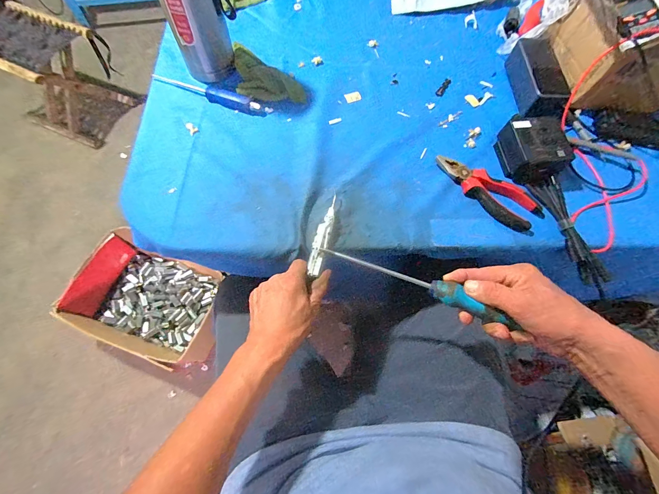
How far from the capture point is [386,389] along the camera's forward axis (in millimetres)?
454

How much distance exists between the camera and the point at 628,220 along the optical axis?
26.30 inches

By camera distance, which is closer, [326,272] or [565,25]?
[326,272]

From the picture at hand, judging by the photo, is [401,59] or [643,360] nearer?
[643,360]

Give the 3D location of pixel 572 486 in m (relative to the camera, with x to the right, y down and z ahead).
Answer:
(0.515, 0.507, 0.666)

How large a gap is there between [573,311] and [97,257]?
110.2 cm

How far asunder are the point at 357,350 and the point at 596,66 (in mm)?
544

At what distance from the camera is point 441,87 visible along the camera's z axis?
0.528 meters

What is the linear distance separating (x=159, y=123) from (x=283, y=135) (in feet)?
0.639

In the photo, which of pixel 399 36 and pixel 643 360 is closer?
pixel 643 360

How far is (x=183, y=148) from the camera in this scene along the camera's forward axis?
46.6 centimetres

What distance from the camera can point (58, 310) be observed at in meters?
0.814

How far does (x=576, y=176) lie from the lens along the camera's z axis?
0.462 meters

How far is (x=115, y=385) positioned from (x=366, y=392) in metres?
0.859

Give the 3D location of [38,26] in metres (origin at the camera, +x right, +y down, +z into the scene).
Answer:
(-0.949, -0.718, 1.024)

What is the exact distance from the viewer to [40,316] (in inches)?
40.54

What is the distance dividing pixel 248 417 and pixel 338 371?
19.0cm

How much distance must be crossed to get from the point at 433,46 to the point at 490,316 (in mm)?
493

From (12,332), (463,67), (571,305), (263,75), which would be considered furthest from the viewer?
(12,332)

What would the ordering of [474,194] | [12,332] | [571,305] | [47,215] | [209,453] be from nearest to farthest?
[209,453] → [571,305] → [474,194] → [12,332] → [47,215]

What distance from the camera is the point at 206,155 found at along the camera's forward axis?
18.17 inches

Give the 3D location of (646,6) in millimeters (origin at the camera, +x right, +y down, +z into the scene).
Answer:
(499, -378, 494)

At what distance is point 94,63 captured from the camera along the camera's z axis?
115.4cm
